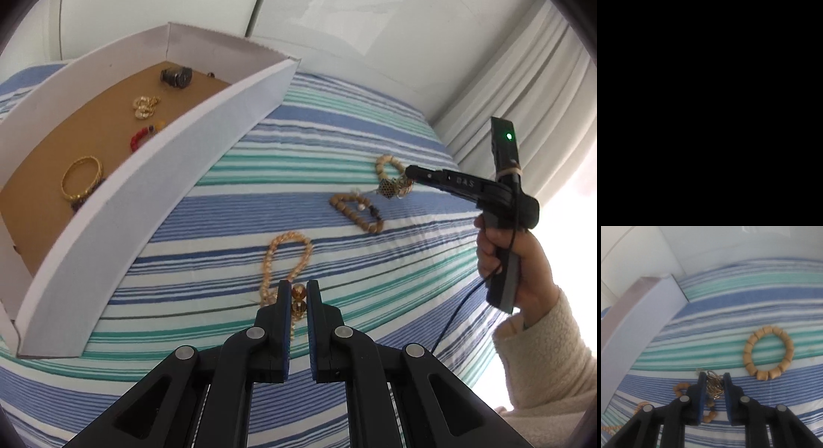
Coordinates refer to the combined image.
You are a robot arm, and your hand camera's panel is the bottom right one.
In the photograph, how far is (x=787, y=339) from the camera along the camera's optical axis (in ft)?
0.544

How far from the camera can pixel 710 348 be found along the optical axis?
220mm

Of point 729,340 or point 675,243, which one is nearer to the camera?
point 729,340

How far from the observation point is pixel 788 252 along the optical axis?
298mm

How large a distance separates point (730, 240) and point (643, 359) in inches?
18.00

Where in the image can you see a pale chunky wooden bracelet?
[768,353]

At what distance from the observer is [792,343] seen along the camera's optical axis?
15.7 centimetres

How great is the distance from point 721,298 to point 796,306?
0.593 feet

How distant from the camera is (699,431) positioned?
0.144 m

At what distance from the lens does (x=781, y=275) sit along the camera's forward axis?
0.276 metres

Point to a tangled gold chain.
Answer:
(714, 386)

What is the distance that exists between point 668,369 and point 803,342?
0.839 ft

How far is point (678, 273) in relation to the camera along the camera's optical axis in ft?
1.525

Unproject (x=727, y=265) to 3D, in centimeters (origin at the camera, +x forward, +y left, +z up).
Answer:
(40.1, -5.6, 27.3)

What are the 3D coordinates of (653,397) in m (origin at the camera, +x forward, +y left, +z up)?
(0.200, 0.119, -0.119)

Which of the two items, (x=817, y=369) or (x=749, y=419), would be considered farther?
(x=817, y=369)

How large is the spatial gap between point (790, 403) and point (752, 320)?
0.161 metres

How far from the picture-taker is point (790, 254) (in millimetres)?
305

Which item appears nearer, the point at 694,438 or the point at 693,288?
the point at 694,438
